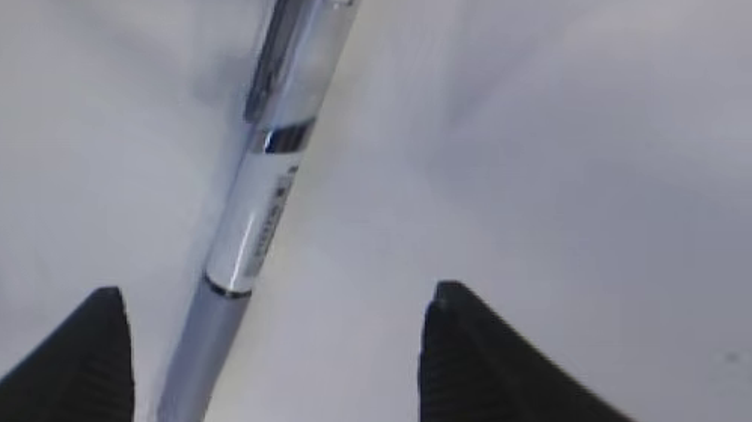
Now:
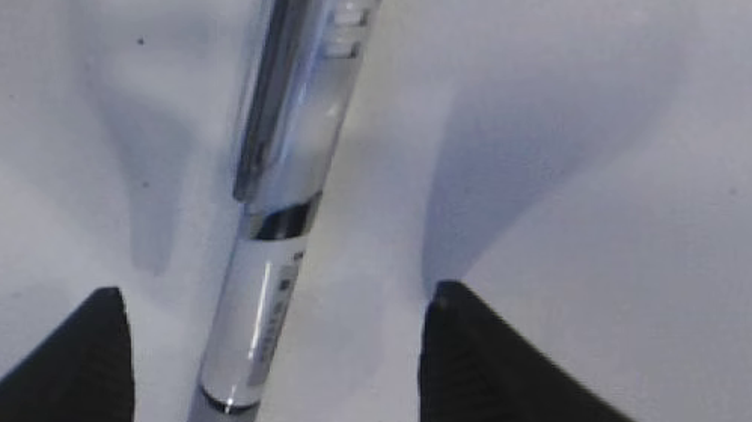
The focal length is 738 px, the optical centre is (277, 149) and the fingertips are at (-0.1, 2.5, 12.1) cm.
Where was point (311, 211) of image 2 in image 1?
[306, 133]
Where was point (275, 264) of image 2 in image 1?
[273, 174]
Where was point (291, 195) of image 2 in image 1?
[292, 116]
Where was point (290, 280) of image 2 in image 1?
[285, 189]
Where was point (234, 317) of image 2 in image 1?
[237, 217]
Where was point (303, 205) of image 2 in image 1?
[301, 127]
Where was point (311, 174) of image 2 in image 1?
[309, 100]
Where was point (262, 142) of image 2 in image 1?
[272, 72]
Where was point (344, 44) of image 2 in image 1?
out of view
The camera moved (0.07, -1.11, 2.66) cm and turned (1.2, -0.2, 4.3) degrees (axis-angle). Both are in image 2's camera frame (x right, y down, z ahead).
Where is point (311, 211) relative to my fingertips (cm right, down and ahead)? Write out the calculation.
Same point in image 1: (306, 133)
Lens distortion: small
With the camera's turn undone = (306, 133) rotated by (-1.2, 0.2, -4.3) degrees = (308, 146)
Disparity in y = 146 - 211 = -65 px
Pixels from centre = 146 - 149 = -3 px
Depth = (focal length · move down - pixels from centre · move ahead) / disparity = (738 · (-1.11) - (-3) · 2.66) / (-65) = (-819.18 - (-7.98)) / (-65) = -811.2 / (-65) = 12.5 cm
Right of the camera = (x - centre x) · depth / focal length = (311 - 277) · 12.5 / 738 = 0.6 cm
Down from the camera = (y - centre y) · depth / focal length = (211 - 149) · 12.5 / 738 = 1.1 cm
From the fingertips = (right, down, depth) - fingertips = (0.6, 1.1, 12.5) - (-0.1, 2.5, 12.1) = (0.7, -1.4, 0.4) cm
Would closing now pinch that exact spot? maybe
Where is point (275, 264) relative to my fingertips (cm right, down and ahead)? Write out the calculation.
Same point in image 1: (273, 174)
Lens distortion: small
With the camera's turn undone = (273, 174) rotated by (-1.2, 0.2, -4.3) degrees = (278, 190)
Disparity in y = 190 - 264 = -74 px
Pixels from centre = 190 - 149 = 41 px
Depth = (focal length · move down - pixels from centre · move ahead) / disparity = (738 · (-1.11) - 41 · 2.66) / (-74) = (-819.18 - 109.06) / (-74) = -928.24 / (-74) = 12.5 cm
Right of the camera = (x - centre x) · depth / focal length = (275 - 277) · 12.5 / 738 = 0.0 cm
Down from the camera = (y - centre y) · depth / focal length = (264 - 149) · 12.5 / 738 = 1.9 cm
From the fingertips = (right, down, depth) - fingertips = (0.0, 1.9, 12.5) - (-0.1, 2.5, 12.1) = (0.1, -0.6, 0.4) cm
Would closing now pinch that exact spot? maybe
